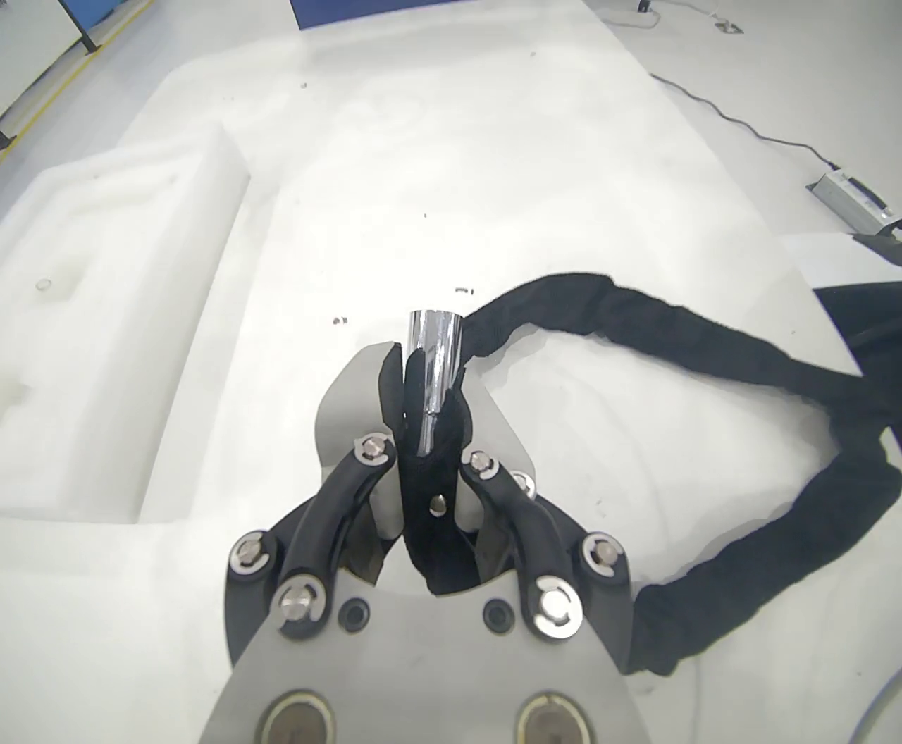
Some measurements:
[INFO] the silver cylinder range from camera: 0.12m.
